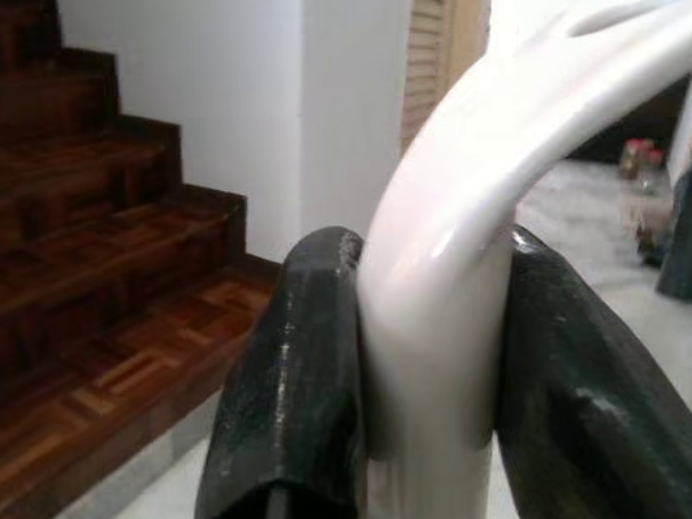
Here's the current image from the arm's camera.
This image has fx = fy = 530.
In camera coordinates, the point at x=457, y=332 has a depth of 6.4 cm.
Of the point at x=410, y=350 and the point at x=94, y=467, the camera is farther from the point at x=94, y=467.
As for the point at x=496, y=353 and the point at x=59, y=491, the farther away is the point at x=59, y=491.
Measured from the camera, the point at x=465, y=498 is 8.0 cm away.
The point at x=150, y=402 appears at a camera distance of 95.7 cm.
The vector from the point at x=410, y=350 to the point at x=94, y=467 has a length of 97.8 cm.
